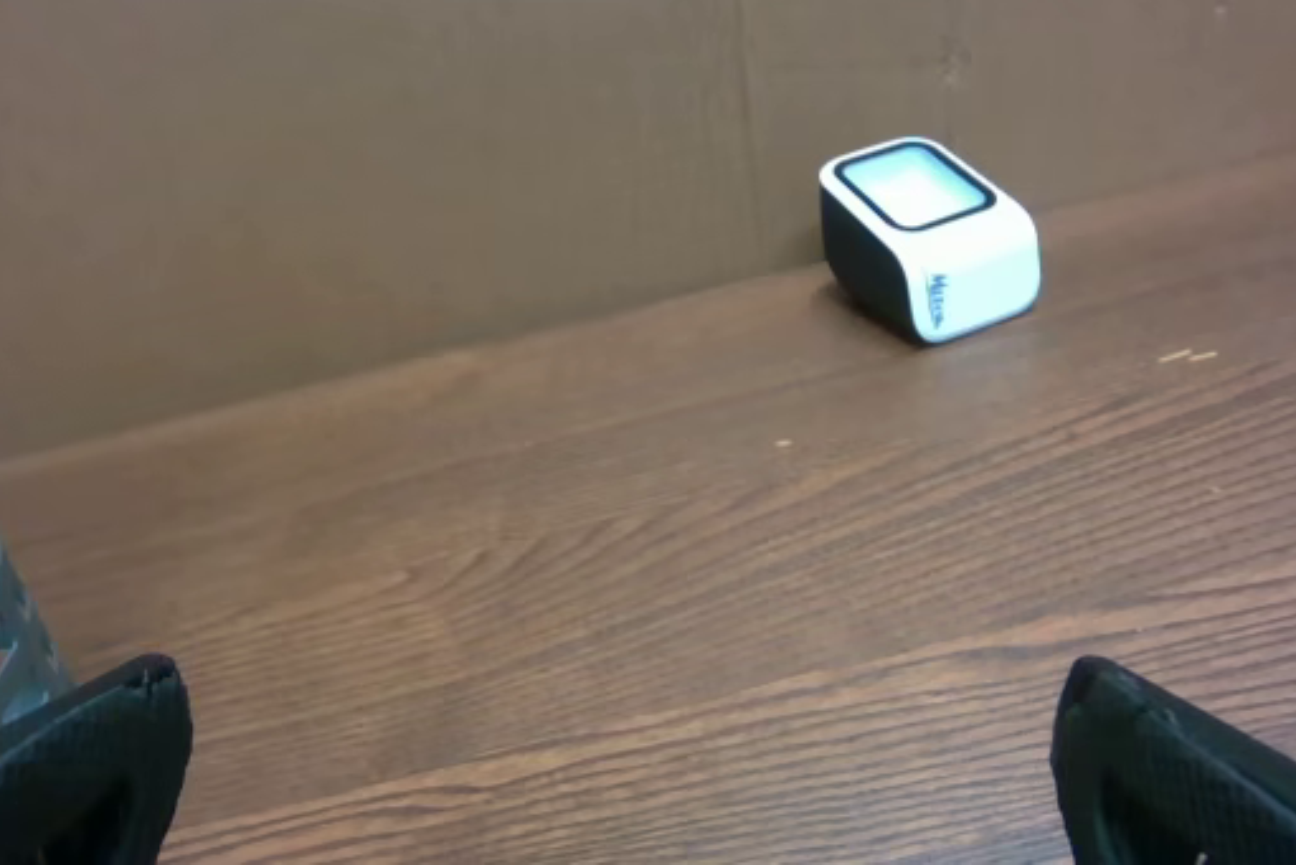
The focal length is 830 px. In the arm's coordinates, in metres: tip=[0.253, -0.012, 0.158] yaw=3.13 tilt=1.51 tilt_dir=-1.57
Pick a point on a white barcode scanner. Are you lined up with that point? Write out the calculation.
White barcode scanner: pixel (929, 239)
Spot straight below the gripper: below the picture
Gap right in the picture ~ 0.162 m
Gap up in the picture ~ 0.391 m
Picture right, in the arm's axes = (cos(yaw), sin(yaw)) = (cos(3.13), sin(3.13)) = (-1.000, 0.012)
Picture up, in the arm's axes = (-sin(yaw), cos(yaw)) = (-0.012, -1.000)
Move = gap right * picture right + gap up * picture up = 0.162 * (-1.000, 0.012) + 0.391 * (-0.012, -1.000) = (-0.167, -0.389) m
Target = tip + move = (0.253, -0.012) + (-0.167, -0.389) = (0.086, -0.401) m
Length of the move = sqrt((-0.167)**2 + (-0.389)**2) = 0.423 m
Lined up (within 0.02 m)? 0.423 >= 0.02, so no
